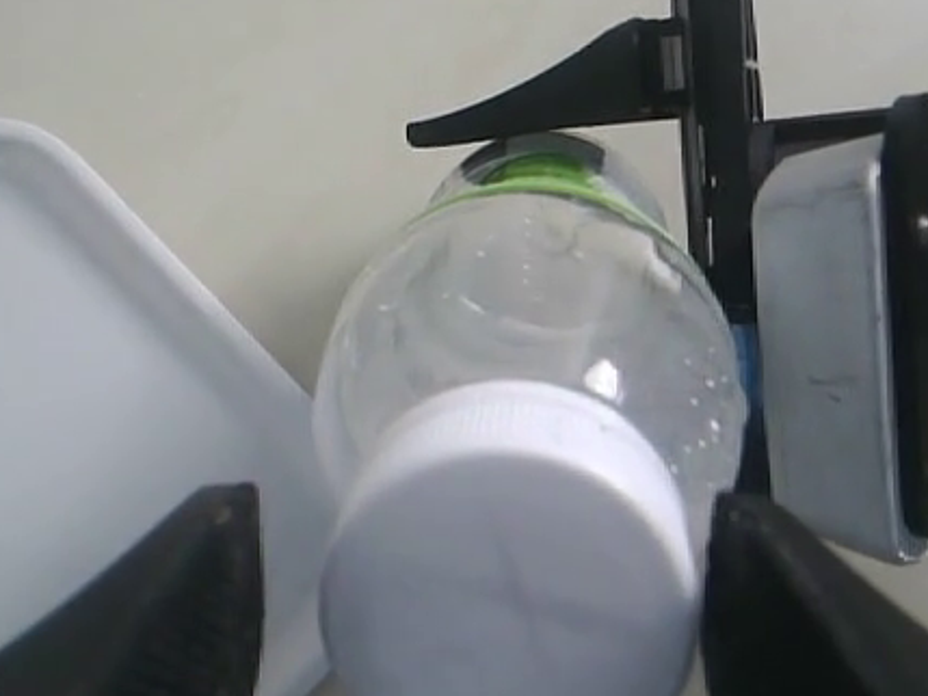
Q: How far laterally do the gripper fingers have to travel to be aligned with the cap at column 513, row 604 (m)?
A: right: 0.001 m
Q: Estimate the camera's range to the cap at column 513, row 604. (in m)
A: 0.101 m
